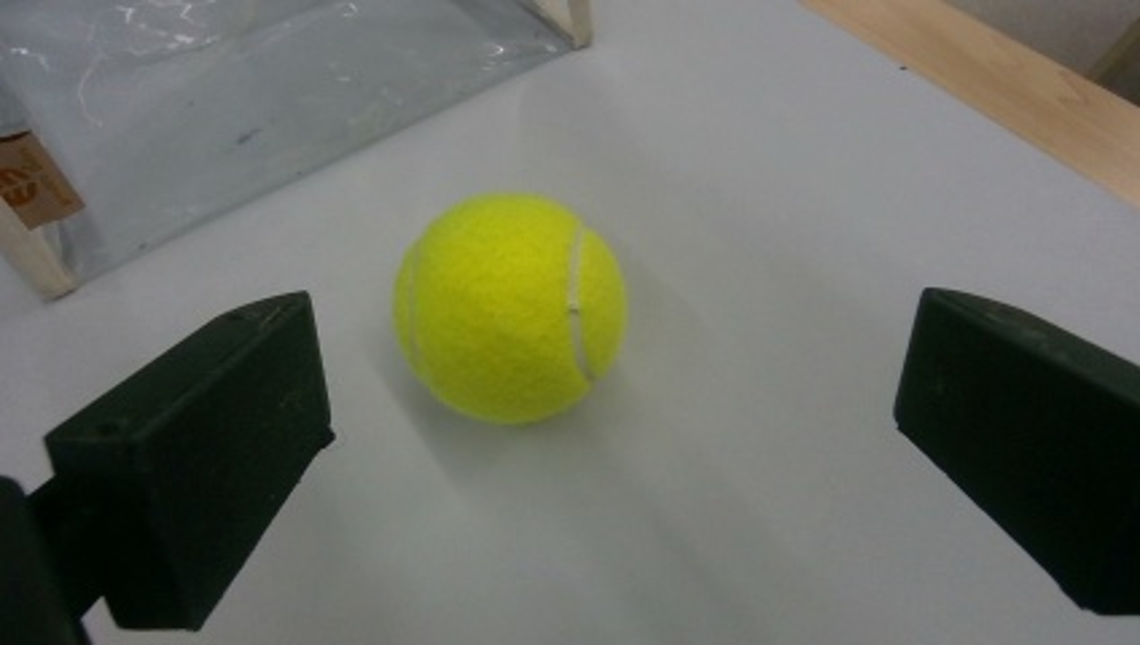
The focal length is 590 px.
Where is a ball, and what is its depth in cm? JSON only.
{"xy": [512, 305], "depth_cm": 14.3}
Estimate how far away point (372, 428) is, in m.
0.191
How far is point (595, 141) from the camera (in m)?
0.255
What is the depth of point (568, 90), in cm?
27.0
